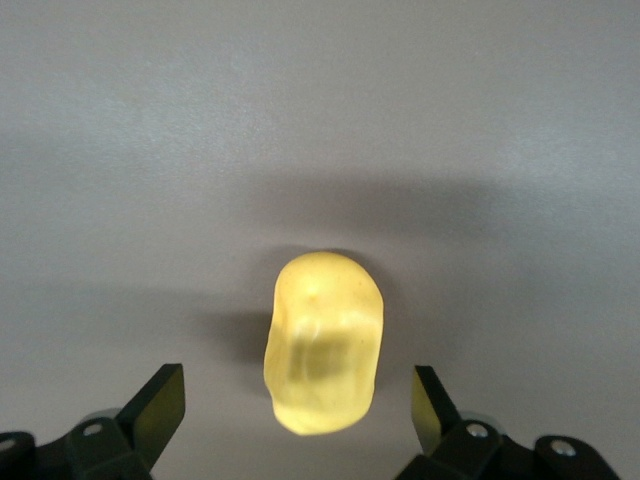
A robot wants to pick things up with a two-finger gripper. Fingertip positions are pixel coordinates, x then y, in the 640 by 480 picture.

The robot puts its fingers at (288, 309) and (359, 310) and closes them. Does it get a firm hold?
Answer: No

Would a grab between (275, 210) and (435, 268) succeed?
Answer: No

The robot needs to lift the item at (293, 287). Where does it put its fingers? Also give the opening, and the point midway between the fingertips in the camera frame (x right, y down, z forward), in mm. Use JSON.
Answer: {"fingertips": [[247, 323], [393, 338]], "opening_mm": 75, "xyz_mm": [-1, 44, 197]}

